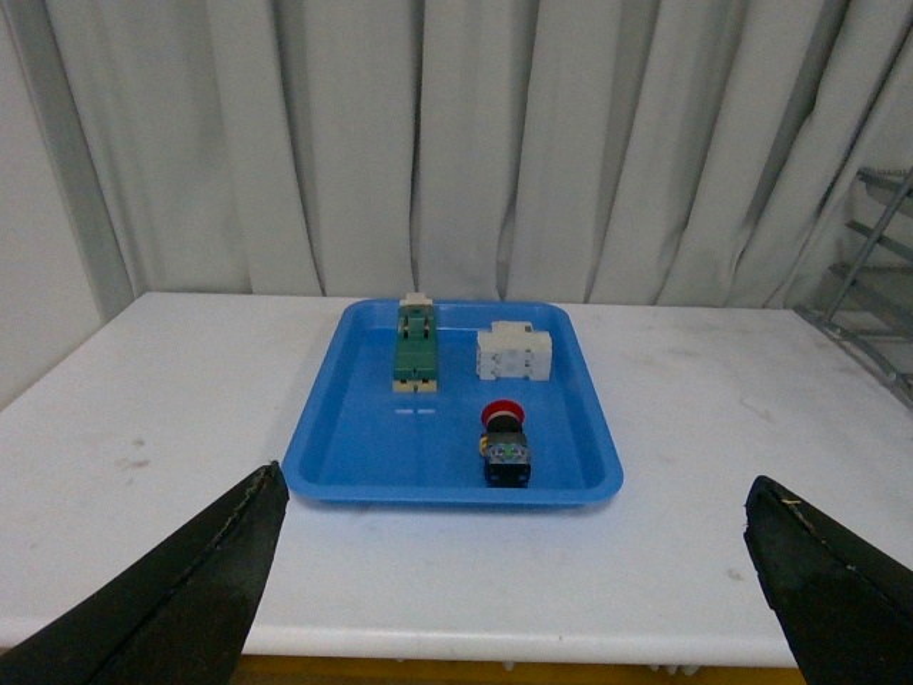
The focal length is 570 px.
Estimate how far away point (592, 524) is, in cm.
43.1
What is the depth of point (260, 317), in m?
0.706
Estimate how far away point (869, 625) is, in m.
0.073
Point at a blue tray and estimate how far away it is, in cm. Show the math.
Position in the image: (368, 443)
Endpoints: (308, 399), (599, 406)
Apparent size = √((599 - 308)² + (406 - 399)²) = 291 px
True size ≈ 25.8 cm
Depth = focal length · true size / apparent size = 570 · 25.8 / 291 = 50.5 cm
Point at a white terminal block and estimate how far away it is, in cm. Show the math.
Position in the image: (511, 350)
Endpoints: (477, 349), (551, 351)
Apparent size = √((551 - 477)² + (351 - 349)²) = 74 px
True size ≈ 7.5 cm
Depth = focal length · true size / apparent size = 570 · 7.5 / 74 = 57.8 cm
